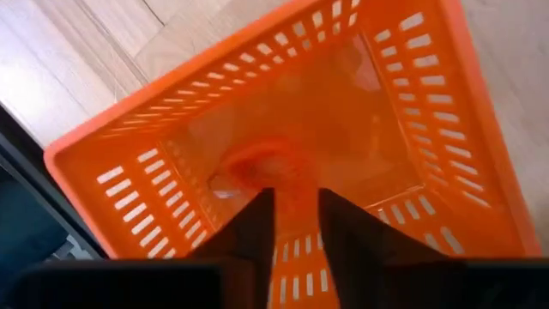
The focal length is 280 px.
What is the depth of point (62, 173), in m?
0.111
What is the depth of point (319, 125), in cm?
14.8
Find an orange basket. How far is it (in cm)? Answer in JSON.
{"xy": [344, 81], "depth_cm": 14.1}
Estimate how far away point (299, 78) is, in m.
0.142
